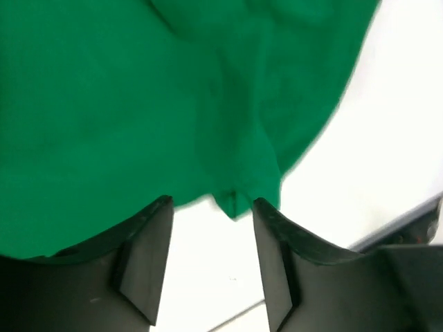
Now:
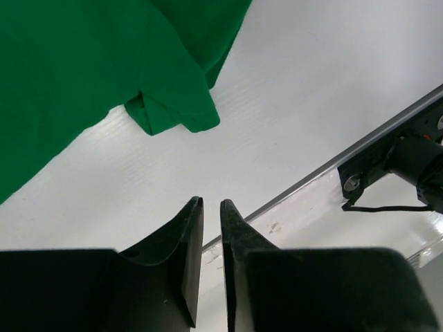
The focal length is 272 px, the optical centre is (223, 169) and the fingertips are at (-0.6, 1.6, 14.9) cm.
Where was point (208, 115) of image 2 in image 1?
[274, 198]
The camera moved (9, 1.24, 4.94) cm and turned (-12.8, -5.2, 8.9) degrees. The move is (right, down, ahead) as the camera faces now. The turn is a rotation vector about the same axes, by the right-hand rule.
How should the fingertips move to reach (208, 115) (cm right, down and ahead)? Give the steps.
Match in image 1: (274, 198)
Lens distortion: small
With the camera's turn undone = (274, 198) rotated by (12.8, 5.2, -8.9) degrees = (300, 127)
Parallax in x = 300 − 208 = 92 px
Pixels from centre = 300 − 223 = 77 px
Depth = (focal length × move right − pixels from centre × move ahead) / parallax = (272 × 9 − 77 × 4.94) / 92 = (2448 − 380.38) / 92 = 2067.62 / 92 = 22.5 cm
Right of the camera = (x − centre x) × depth / focal length = (208 − 223) × 22.5 / 272 = -1.2 cm
Down from the camera = (y − centre y) × depth / focal length = (115 − 169) × 22.5 / 272 = -4.5 cm
From the fingertips = (right, down, depth) − fingertips = (-1.2, -4.5, 22.5) − (-0.6, 1.6, 14.9) = (-0.6, -6.1, 7.6) cm
Is that point where the fingertips would close? no
